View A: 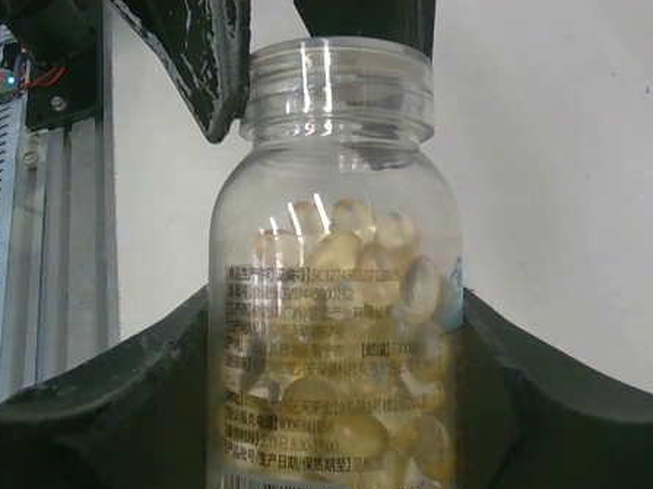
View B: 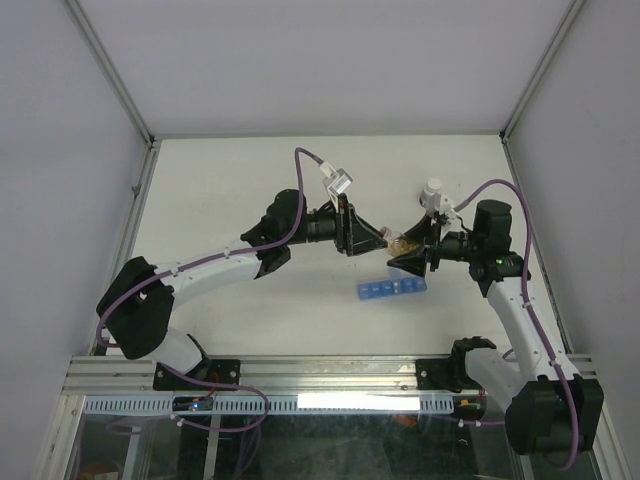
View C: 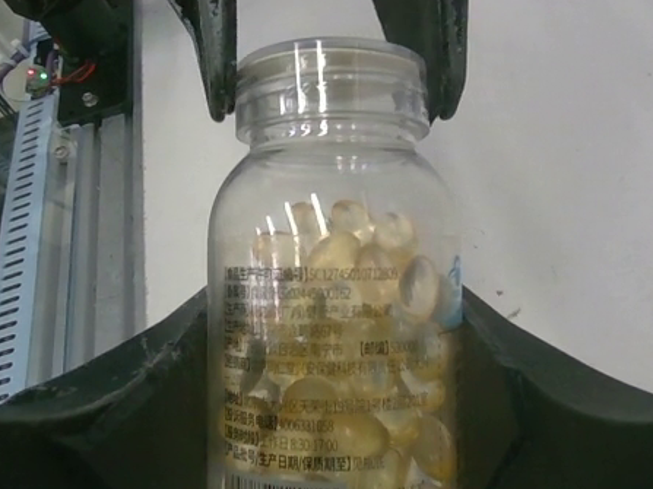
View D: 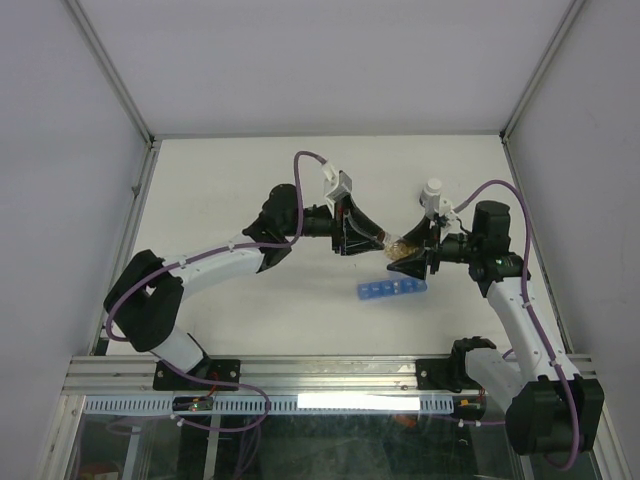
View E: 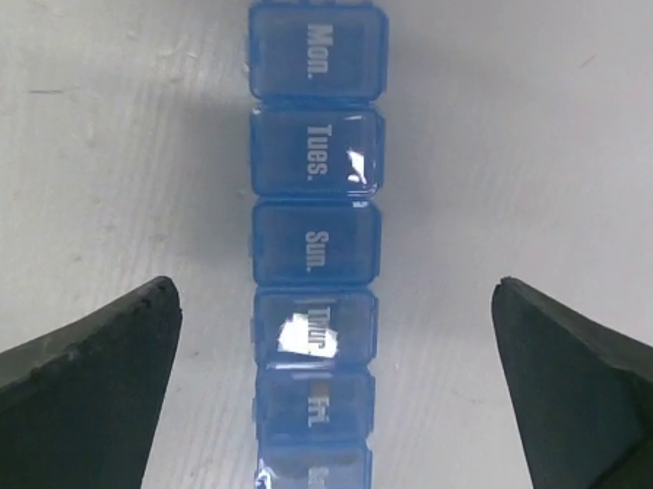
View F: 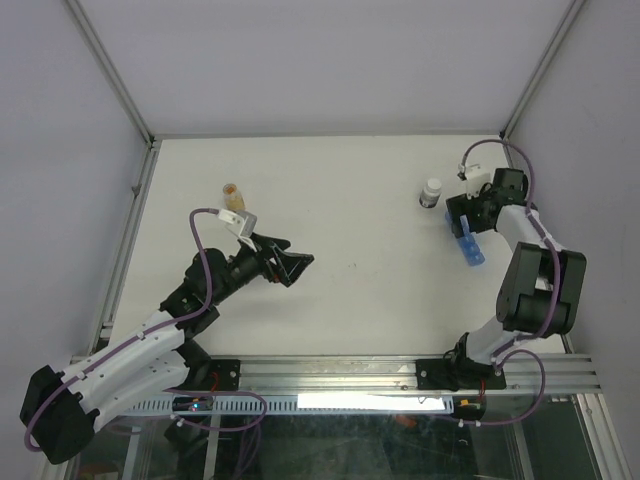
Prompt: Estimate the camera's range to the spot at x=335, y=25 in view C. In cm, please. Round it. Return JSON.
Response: {"result_cm": 50}

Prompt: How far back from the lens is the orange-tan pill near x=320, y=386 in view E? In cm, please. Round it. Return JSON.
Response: {"result_cm": 19}

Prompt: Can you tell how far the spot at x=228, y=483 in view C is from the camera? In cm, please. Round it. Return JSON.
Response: {"result_cm": 10}

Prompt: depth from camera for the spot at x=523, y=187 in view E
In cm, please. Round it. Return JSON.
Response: {"result_cm": 20}

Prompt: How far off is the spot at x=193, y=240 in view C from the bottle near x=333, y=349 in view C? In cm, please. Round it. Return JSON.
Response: {"result_cm": 34}

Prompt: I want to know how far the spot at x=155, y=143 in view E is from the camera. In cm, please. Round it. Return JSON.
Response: {"result_cm": 19}

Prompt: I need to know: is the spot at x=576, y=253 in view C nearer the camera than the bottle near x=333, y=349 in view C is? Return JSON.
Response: {"result": false}

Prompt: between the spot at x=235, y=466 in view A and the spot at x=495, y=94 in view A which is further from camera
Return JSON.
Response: {"result": "spot at x=495, y=94 in view A"}

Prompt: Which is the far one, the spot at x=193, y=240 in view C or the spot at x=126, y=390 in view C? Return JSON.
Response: {"result": "spot at x=193, y=240 in view C"}

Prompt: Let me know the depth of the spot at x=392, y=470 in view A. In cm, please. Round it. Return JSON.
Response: {"result_cm": 9}

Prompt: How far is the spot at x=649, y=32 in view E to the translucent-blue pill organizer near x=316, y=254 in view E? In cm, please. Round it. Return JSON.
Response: {"result_cm": 14}

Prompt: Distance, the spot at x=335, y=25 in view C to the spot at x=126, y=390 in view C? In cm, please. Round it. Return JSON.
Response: {"result_cm": 48}

